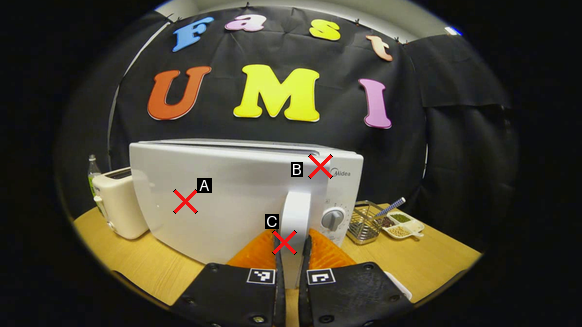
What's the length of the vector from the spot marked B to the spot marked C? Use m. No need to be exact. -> ~0.07 meters
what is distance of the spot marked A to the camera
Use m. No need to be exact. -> ~0.13 meters
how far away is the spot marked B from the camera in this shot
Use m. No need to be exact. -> ~0.12 meters
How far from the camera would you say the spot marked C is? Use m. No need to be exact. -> ~0.10 meters
